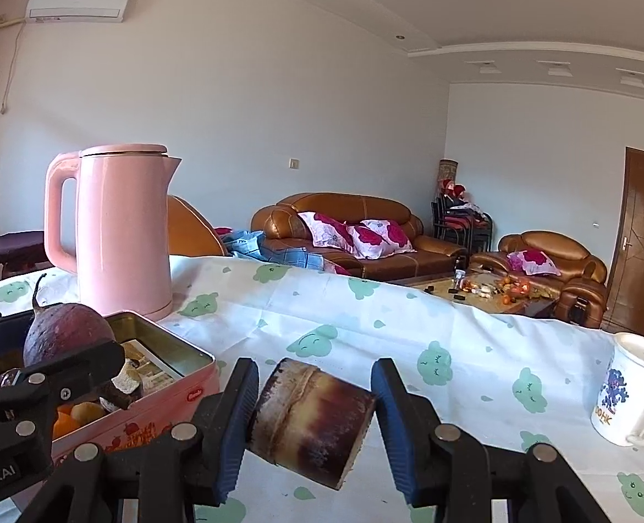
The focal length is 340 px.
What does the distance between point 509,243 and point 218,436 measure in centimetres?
410.0

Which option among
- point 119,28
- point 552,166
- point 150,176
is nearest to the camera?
point 150,176

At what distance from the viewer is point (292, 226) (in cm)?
262.8

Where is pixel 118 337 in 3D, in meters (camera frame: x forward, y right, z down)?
(0.314, -0.222, 0.081)

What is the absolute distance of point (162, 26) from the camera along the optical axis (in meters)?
1.94

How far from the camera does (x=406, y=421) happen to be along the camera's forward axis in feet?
0.26

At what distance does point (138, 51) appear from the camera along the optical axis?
1892 mm

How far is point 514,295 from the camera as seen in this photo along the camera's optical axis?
1.78m

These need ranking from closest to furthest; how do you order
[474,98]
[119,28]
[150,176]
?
[150,176], [119,28], [474,98]

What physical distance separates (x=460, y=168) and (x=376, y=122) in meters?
1.56

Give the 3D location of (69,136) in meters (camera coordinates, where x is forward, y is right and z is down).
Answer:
(1.753, -1.746, -0.906)

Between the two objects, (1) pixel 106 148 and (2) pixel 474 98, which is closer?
(1) pixel 106 148

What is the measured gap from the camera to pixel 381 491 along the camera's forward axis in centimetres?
18.8

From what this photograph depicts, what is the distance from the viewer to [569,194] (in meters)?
3.21

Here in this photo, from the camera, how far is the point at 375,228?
3.07 m

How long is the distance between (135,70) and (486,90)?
4.27m

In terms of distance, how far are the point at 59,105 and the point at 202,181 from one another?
1.32m

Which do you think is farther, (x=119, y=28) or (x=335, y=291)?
(x=119, y=28)

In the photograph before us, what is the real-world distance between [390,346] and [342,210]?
109.19 inches

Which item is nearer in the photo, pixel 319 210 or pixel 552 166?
pixel 319 210

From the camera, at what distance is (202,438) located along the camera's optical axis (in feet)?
0.24

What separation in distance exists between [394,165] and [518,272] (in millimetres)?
1911

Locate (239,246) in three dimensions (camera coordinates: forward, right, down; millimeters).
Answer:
(1491, -370, -69)
